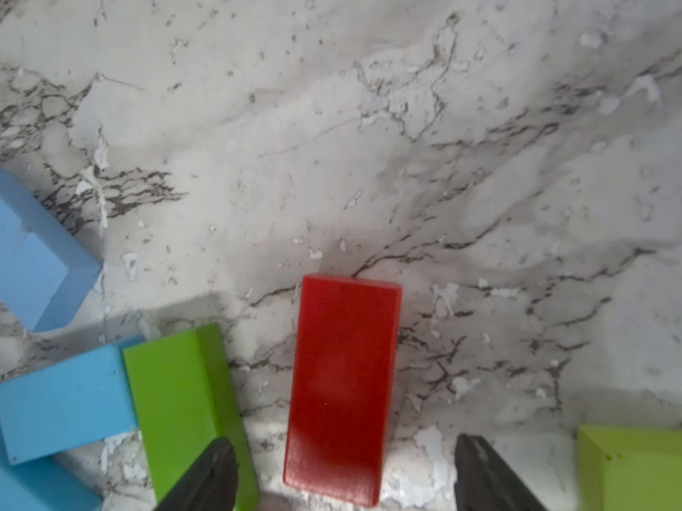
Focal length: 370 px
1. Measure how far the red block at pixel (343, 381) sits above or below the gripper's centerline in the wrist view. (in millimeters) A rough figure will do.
7mm up.
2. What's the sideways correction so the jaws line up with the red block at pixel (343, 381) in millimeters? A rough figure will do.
Looks like 1mm to the right.
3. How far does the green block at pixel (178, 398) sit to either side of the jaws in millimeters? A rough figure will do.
Close to 53mm to the left.
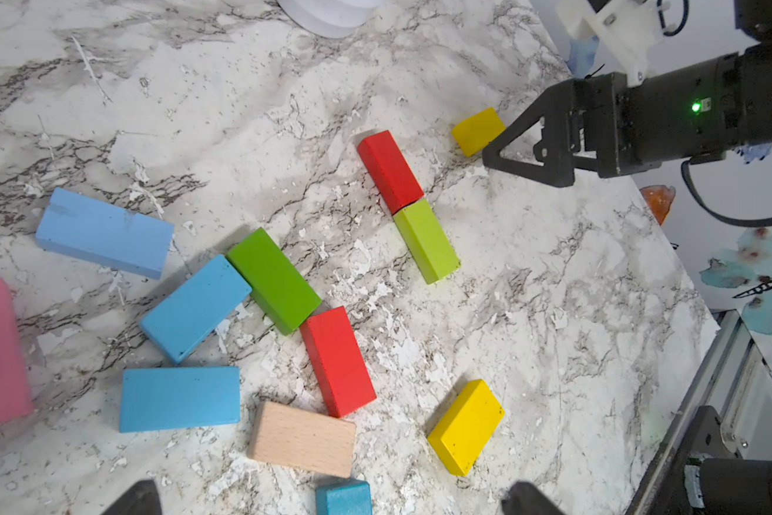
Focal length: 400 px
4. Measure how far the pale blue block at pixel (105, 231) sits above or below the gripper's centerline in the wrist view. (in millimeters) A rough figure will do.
12mm up.
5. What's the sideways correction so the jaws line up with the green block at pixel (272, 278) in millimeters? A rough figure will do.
Looks like 35mm to the left.
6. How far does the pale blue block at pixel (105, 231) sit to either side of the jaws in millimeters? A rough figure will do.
Close to 118mm to the left.
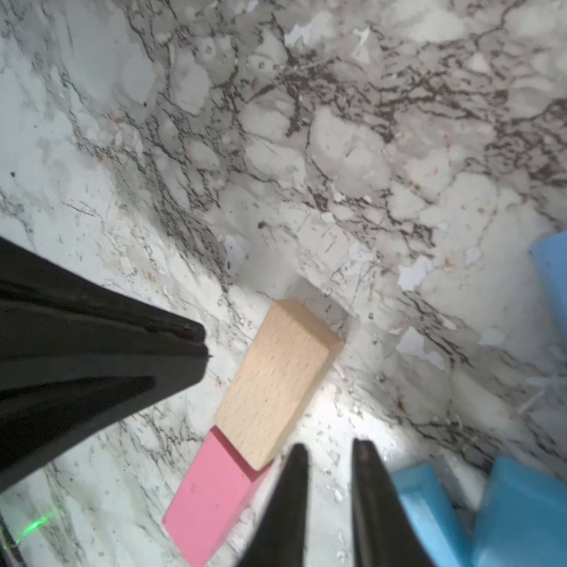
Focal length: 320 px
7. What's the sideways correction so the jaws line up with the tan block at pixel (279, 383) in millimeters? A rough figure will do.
Looks like 17mm to the left.
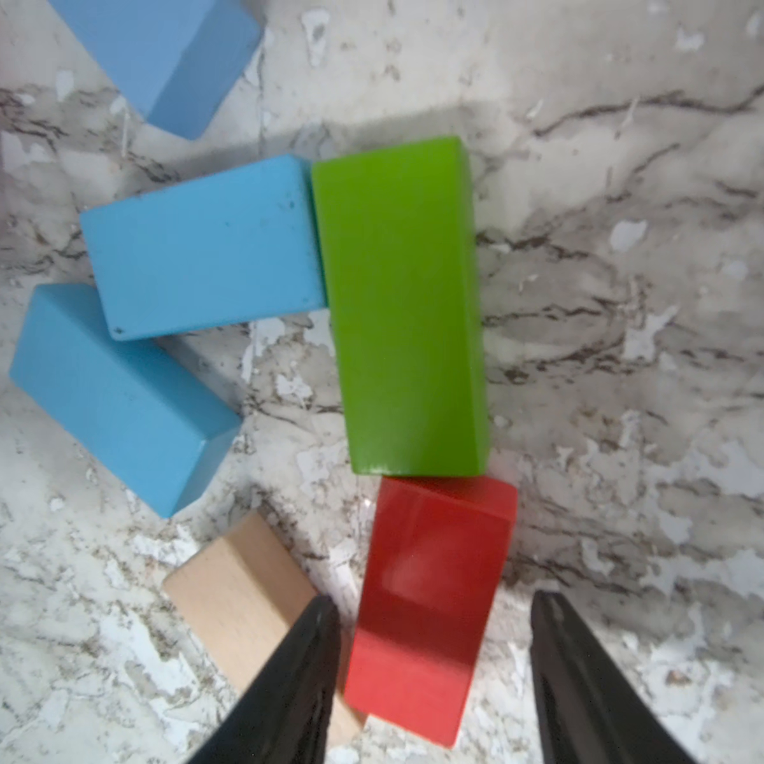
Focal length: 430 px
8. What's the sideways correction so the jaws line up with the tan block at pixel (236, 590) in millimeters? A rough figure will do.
Looks like 49mm to the left.
